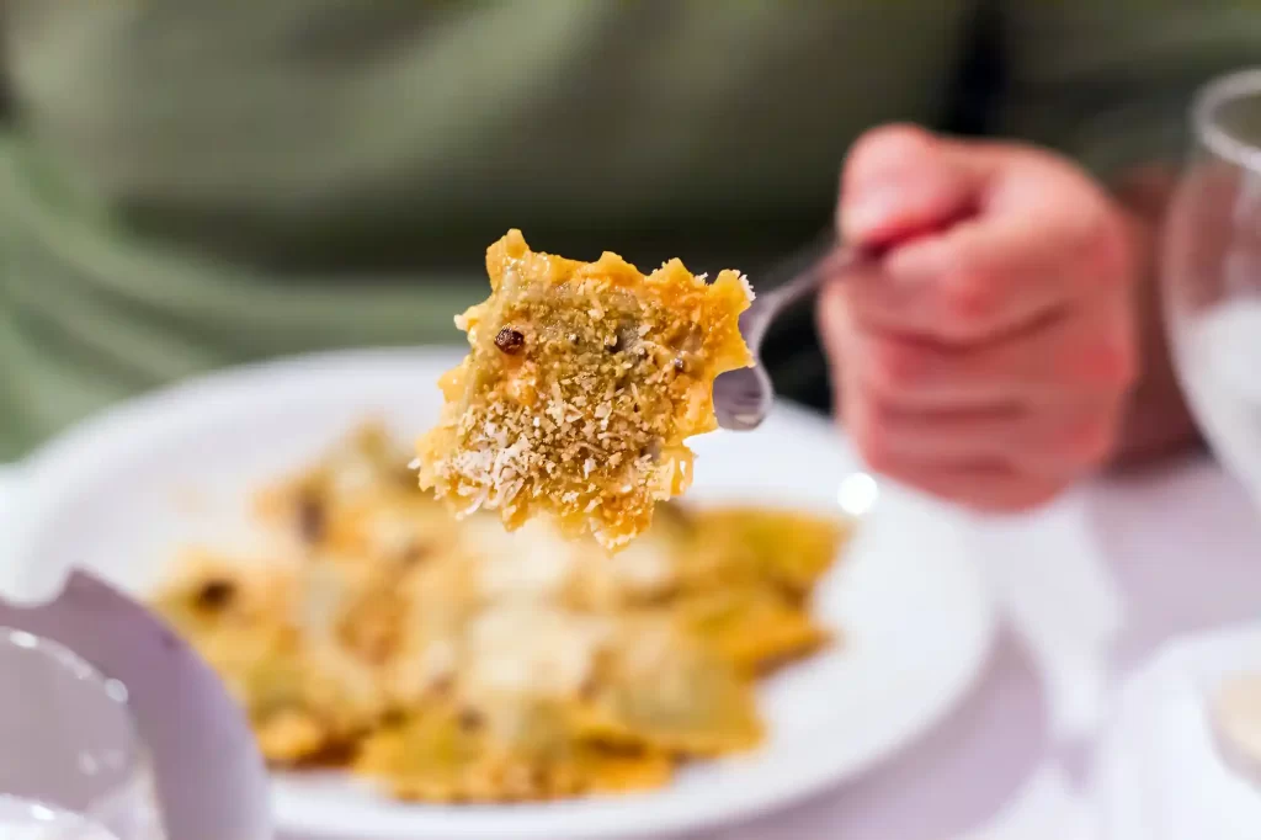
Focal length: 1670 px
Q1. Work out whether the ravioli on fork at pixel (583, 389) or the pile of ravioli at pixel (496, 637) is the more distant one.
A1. The pile of ravioli.

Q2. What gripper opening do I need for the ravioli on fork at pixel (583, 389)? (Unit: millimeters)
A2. About 53 millimeters.

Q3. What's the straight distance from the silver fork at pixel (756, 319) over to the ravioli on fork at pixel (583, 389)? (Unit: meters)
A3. About 0.057 meters.

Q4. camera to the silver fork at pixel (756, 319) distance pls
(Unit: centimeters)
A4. About 33.7 centimeters.

